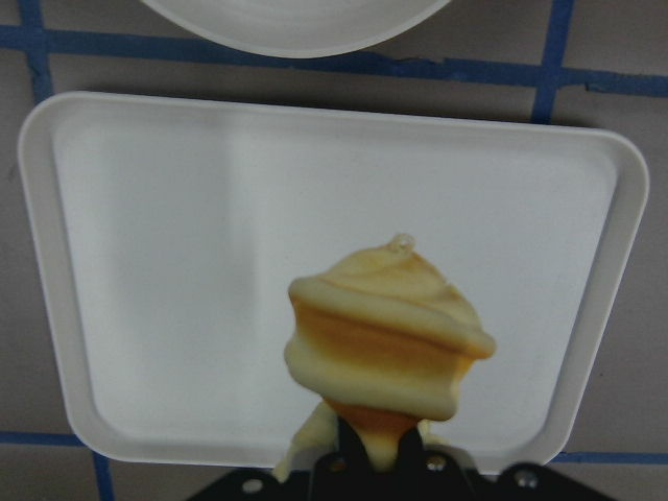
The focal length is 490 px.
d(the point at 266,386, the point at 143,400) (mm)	77
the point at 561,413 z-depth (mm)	303
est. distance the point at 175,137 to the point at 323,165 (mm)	72
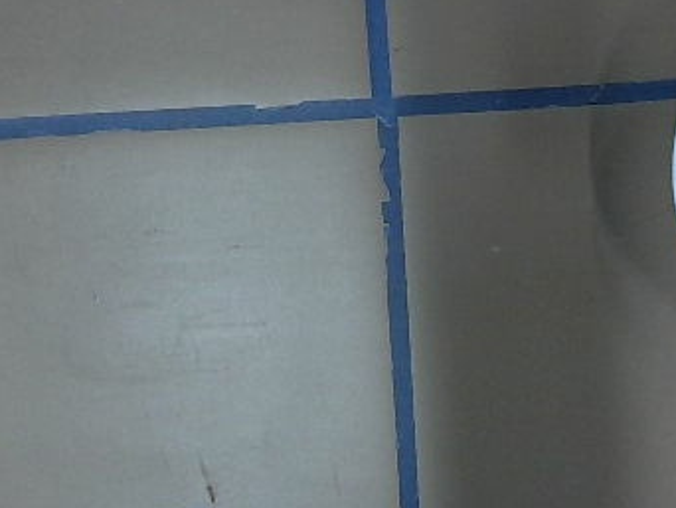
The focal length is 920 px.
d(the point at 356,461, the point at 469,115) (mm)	188
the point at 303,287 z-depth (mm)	467
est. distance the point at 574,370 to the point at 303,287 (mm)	145
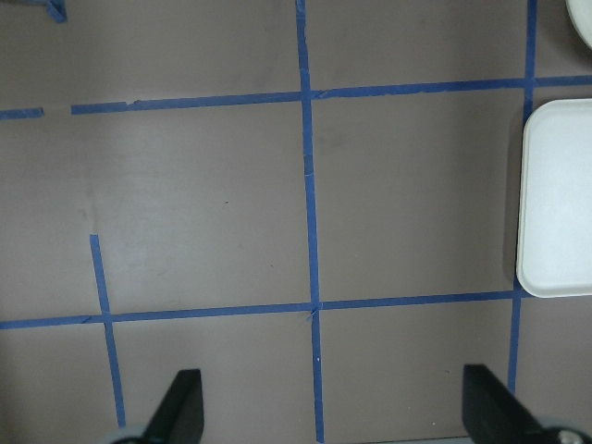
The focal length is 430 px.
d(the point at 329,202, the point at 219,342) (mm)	214
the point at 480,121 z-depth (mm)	464
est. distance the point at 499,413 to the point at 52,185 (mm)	489
